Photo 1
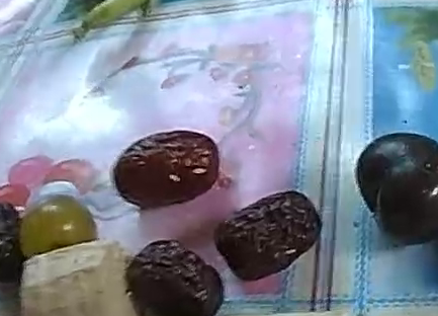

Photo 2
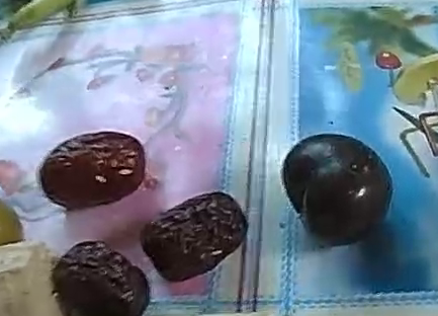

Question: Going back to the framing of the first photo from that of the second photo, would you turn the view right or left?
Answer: left

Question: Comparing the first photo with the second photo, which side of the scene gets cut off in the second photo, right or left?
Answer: left

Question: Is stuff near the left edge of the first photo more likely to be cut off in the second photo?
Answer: yes

